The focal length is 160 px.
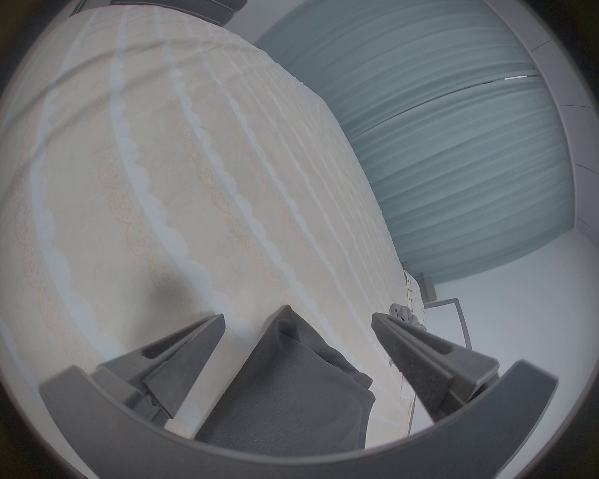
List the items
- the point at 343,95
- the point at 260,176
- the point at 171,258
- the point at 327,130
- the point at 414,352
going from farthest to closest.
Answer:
the point at 343,95, the point at 327,130, the point at 260,176, the point at 171,258, the point at 414,352

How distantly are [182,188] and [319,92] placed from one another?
1594mm

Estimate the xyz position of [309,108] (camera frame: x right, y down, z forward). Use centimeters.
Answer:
(3.9, -48.2, 49.0)

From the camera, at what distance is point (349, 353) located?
0.227 metres

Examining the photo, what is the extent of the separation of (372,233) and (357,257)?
25.4 cm

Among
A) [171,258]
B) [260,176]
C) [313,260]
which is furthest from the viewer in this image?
[313,260]

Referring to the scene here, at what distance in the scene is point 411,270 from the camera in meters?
1.457

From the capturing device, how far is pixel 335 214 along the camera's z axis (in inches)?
12.77

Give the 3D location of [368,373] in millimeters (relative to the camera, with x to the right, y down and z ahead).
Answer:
(145, 280, 261)

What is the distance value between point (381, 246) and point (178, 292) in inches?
27.51

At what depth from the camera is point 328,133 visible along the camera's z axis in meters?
0.547

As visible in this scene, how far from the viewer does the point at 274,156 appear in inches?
8.54

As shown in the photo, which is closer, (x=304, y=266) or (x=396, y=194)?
(x=304, y=266)

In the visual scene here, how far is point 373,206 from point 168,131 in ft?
2.812

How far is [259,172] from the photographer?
0.185m

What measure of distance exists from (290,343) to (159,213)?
0.493 ft

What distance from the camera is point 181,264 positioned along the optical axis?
0.097 m

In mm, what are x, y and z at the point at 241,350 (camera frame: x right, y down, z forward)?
(-46, 88, 109)

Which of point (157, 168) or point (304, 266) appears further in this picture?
point (304, 266)

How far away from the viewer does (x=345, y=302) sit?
0.258 meters

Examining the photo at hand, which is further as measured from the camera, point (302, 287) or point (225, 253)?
point (302, 287)

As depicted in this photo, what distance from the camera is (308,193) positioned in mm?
261

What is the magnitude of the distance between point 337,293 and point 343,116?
4.732 ft
